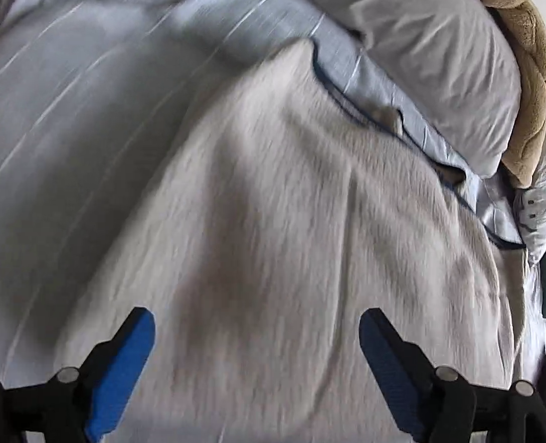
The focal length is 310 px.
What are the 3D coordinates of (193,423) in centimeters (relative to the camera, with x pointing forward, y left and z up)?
(14.0, 4.3, -11.2)

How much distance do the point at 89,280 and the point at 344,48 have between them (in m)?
0.355

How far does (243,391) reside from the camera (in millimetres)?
153

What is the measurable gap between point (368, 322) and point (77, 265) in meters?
0.156

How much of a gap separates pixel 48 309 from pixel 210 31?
272 mm

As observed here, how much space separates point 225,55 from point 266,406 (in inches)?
11.52

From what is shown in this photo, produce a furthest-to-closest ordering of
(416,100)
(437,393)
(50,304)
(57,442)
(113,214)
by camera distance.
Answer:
(416,100) → (113,214) → (50,304) → (437,393) → (57,442)

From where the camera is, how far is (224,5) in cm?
25.5

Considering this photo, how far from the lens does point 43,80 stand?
16.8cm

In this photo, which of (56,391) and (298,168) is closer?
(56,391)

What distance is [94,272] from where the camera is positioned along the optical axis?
0.155 meters

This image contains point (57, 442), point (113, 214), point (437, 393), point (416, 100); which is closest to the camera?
point (57, 442)

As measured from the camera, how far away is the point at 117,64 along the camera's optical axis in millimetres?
206

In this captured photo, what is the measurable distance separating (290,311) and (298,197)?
0.248ft

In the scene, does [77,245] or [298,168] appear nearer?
[77,245]

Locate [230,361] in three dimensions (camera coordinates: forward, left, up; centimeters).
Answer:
(15.7, 2.3, -7.7)

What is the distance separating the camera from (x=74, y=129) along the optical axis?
17.3cm

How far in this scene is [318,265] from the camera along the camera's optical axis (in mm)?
196

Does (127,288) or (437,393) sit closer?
(437,393)

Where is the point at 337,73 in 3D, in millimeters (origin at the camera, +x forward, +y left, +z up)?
(307, -73, 163)

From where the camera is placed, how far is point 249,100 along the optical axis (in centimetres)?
20.1

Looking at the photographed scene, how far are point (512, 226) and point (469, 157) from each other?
232 millimetres

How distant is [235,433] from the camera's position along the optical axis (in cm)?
14.7
